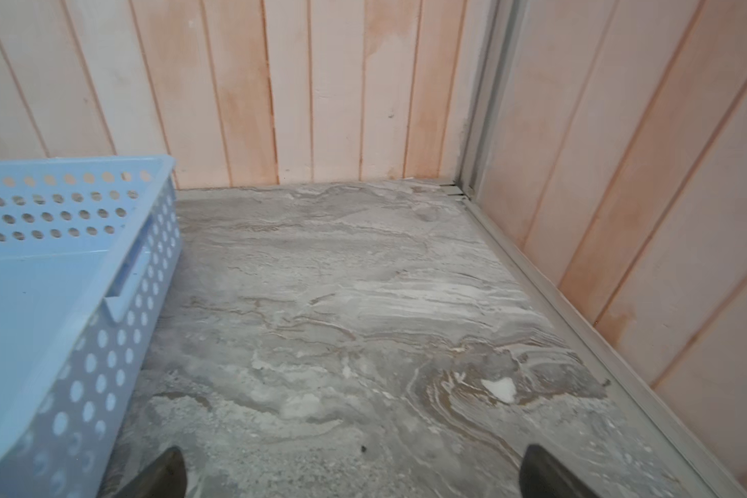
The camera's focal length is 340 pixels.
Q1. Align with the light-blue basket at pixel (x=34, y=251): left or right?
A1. left

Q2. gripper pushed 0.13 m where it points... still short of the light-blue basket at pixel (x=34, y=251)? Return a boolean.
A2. True

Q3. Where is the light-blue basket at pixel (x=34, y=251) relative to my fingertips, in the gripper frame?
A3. Left: 0.303 m; down: 0.039 m; forward: 0.229 m

